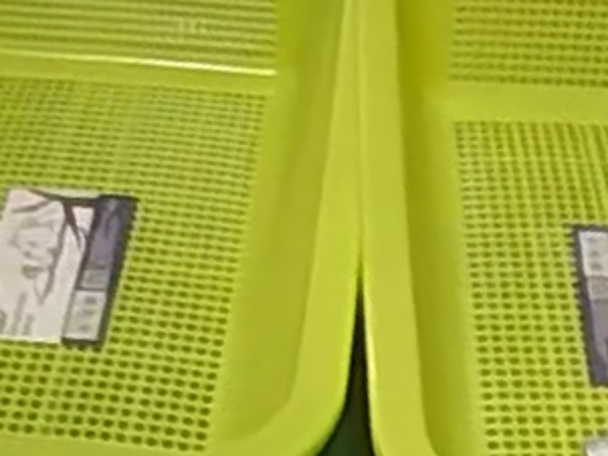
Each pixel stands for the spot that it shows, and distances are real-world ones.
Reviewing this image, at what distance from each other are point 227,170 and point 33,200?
0.069 metres

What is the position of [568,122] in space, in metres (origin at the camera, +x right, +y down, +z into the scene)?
(0.096, -0.038, 0.508)

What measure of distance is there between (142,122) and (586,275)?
0.552 ft

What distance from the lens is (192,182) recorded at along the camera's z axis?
1.607 ft

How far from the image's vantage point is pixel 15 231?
459 mm

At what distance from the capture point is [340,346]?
1.127 feet

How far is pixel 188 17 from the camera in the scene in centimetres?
51.8

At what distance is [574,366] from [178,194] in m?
0.148

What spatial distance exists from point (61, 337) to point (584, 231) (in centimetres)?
17.4

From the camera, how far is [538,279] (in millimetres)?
453

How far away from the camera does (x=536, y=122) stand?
507mm

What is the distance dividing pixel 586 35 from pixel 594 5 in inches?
0.49

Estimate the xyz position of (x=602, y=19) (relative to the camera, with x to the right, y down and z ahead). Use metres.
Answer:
(0.107, -0.075, 0.502)

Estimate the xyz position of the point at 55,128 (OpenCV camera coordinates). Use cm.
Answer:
(-9.0, -3.6, 50.4)

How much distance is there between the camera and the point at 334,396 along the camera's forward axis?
0.336 m

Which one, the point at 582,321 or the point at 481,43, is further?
the point at 481,43

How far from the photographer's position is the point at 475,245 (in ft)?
1.534

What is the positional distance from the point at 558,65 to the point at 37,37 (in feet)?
0.634

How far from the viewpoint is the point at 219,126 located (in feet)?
1.665
